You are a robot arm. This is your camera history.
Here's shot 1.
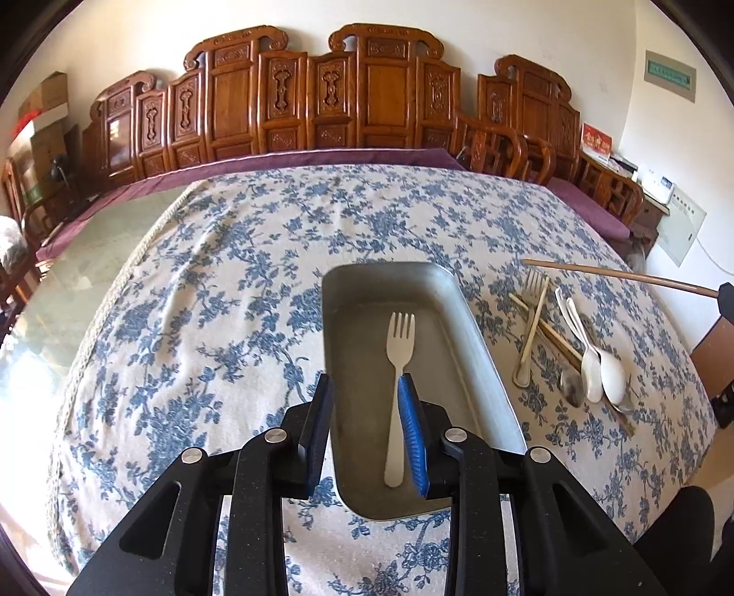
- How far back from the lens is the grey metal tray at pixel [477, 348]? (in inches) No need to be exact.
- around 8 in
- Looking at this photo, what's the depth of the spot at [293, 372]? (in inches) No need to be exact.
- around 9 in
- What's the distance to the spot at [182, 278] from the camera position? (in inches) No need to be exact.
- around 12 in
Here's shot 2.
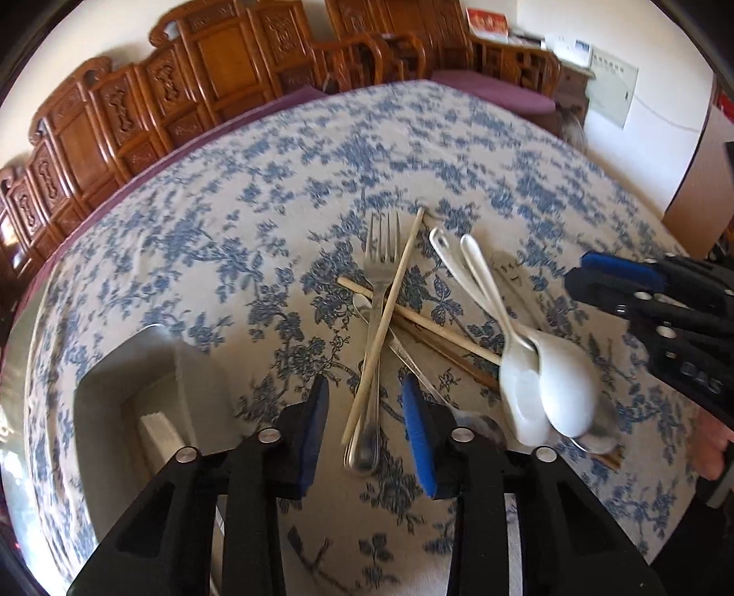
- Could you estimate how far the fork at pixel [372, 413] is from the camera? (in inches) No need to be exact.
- around 6 in
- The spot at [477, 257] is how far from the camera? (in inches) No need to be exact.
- around 8 in
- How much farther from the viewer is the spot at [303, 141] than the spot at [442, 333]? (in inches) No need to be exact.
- around 7 in
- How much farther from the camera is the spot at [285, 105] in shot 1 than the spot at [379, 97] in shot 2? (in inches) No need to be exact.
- 21 in
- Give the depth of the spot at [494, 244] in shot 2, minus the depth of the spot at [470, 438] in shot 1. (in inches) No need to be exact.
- 5 in
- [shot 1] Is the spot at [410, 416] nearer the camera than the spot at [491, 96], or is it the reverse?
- the spot at [410, 416]
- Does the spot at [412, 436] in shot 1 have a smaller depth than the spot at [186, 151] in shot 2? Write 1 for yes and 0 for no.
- 1
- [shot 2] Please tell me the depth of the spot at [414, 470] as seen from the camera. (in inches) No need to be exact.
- around 5 in
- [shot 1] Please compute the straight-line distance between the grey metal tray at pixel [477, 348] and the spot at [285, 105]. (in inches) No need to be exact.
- around 51 in
